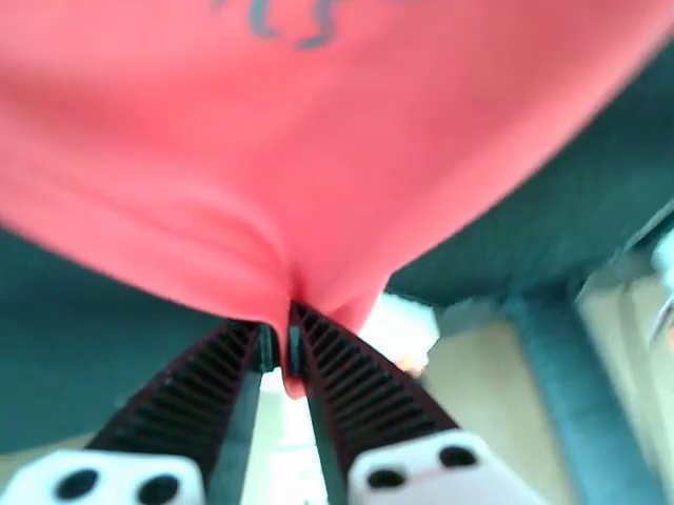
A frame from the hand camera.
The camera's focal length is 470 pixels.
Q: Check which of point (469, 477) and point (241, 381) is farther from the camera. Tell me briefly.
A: Point (241, 381), I'd say.
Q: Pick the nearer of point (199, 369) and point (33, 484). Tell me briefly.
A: Point (33, 484).
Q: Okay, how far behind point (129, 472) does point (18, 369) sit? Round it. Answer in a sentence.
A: That's about 0.16 meters.
